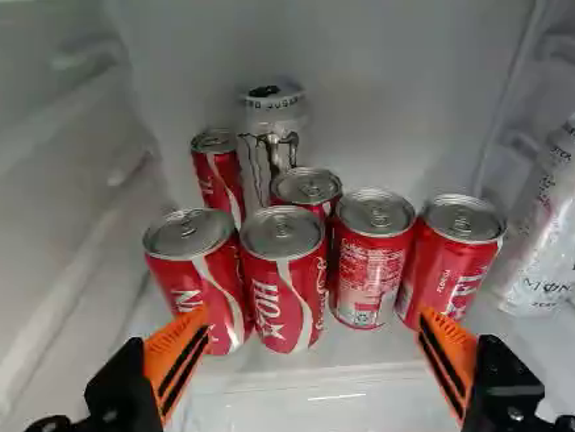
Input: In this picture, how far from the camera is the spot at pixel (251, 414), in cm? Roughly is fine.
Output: 38
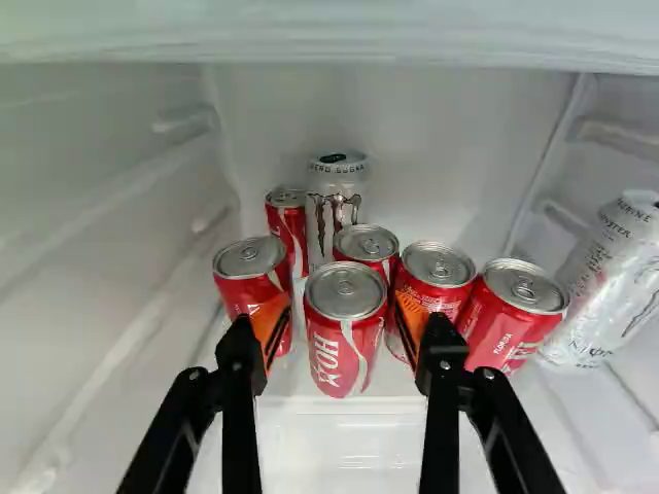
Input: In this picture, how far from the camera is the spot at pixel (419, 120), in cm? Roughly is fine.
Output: 27
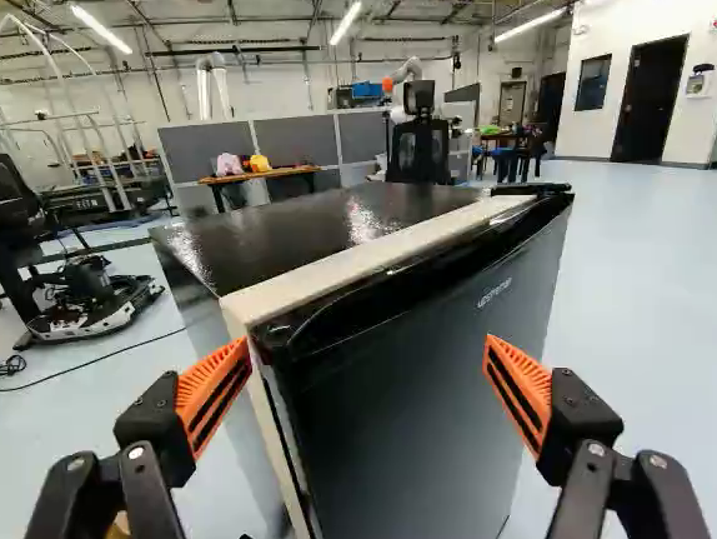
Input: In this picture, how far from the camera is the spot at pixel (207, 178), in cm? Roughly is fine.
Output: 248
